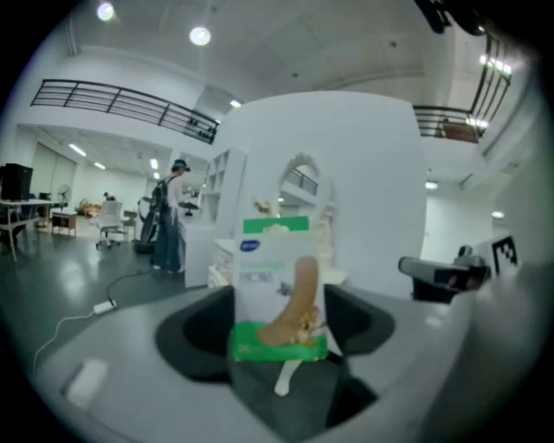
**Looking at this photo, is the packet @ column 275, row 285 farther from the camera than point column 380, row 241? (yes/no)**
No.

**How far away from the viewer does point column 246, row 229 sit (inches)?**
Around 4.0 in.

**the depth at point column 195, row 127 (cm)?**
Around 268.3 cm.

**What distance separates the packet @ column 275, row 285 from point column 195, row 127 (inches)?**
Around 167.4 in.

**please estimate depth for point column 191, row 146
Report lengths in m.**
Around 2.654 m.

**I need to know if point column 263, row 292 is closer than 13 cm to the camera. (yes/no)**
Yes.

